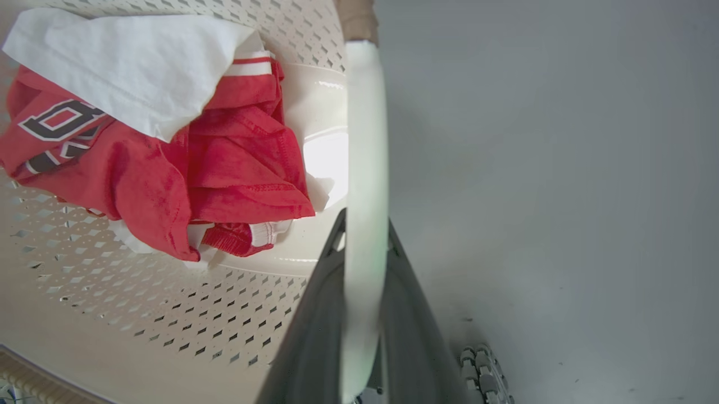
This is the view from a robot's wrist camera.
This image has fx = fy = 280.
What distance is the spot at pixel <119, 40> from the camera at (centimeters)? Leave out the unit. 18
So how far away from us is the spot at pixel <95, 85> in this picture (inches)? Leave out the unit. 7
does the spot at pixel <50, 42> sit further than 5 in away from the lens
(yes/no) yes
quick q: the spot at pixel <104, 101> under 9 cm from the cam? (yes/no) no
